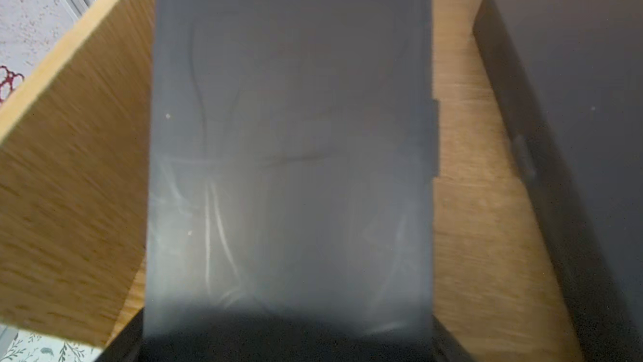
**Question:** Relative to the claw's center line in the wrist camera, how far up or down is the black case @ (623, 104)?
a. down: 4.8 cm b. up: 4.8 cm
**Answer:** b

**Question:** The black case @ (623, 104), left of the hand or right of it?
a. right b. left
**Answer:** a

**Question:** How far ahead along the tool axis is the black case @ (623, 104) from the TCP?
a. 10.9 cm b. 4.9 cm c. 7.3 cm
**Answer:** b

